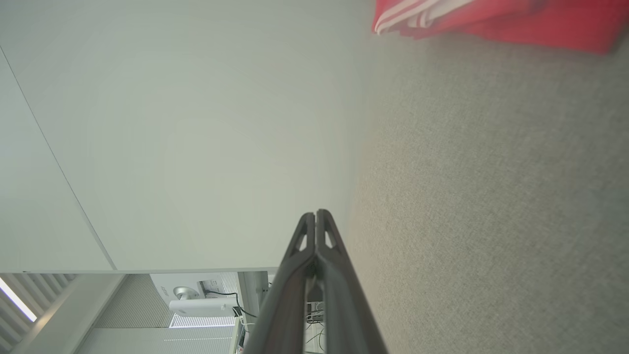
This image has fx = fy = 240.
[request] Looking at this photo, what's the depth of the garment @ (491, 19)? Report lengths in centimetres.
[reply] Its depth is about 12.6 centimetres.
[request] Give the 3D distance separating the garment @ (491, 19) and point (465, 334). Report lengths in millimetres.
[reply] About 205 millimetres, straight-line.
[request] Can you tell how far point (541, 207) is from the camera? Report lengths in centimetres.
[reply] Estimated at 12.0 centimetres.
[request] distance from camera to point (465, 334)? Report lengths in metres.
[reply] About 0.171 metres.
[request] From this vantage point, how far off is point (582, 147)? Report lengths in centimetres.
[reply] 10.2 centimetres from the camera.
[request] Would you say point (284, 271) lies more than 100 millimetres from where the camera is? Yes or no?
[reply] No.
